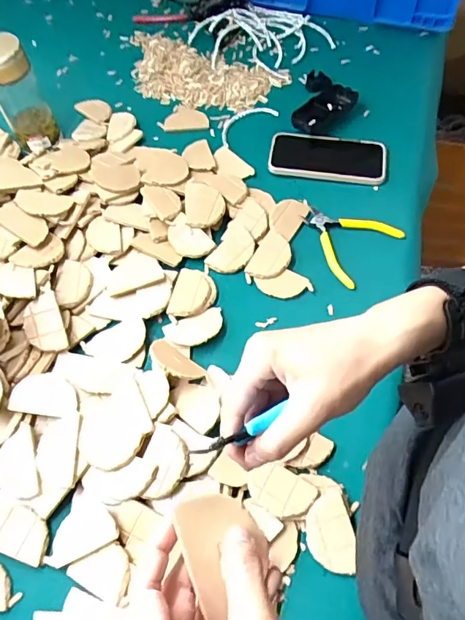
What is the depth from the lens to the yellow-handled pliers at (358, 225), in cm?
61.2
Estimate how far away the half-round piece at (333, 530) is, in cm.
44.1
